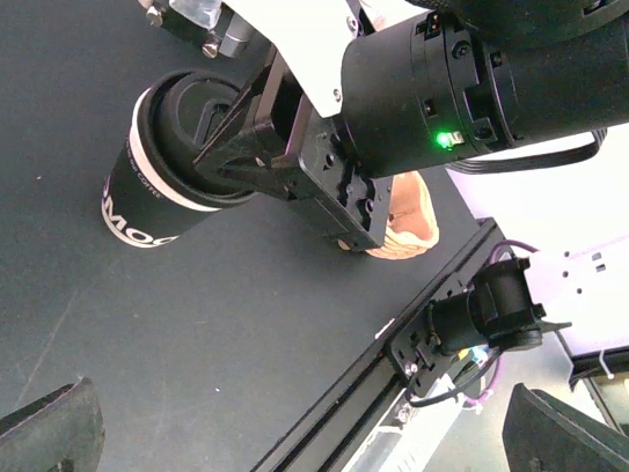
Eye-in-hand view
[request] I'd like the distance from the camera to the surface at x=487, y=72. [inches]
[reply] Approx. 5.7 inches
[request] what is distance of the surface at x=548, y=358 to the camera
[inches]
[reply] Approx. 28.4 inches
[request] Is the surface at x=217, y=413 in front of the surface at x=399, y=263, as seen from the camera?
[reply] Yep
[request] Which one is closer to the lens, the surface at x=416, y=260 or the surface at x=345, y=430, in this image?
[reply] The surface at x=345, y=430
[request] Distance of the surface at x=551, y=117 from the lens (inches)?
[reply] Approx. 5.7 inches
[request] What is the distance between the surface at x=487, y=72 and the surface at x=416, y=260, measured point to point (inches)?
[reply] Approx. 18.0 inches
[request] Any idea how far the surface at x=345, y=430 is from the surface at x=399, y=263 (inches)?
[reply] Approx. 8.7 inches
